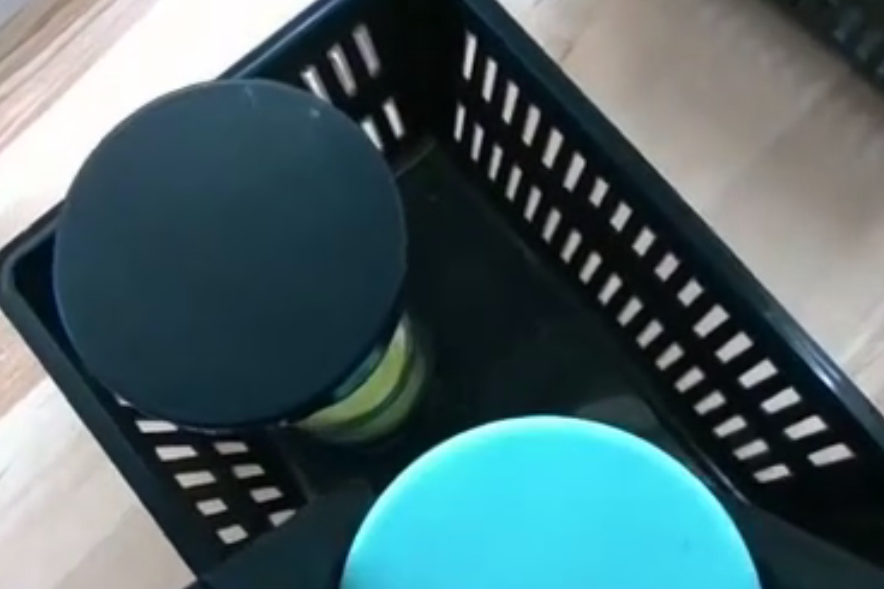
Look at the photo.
Please work out how wide the black cap is. (Unit: mm) Roughly is fine.

45 mm.

Tell me how far into the scene the teal-capped hourglass sits, measured from the camera. (Unit: mm) Roughly is fine.

77 mm.

Find the distance between the black cap and the camera. (Unit: mm) Roughly is fine.

96 mm.

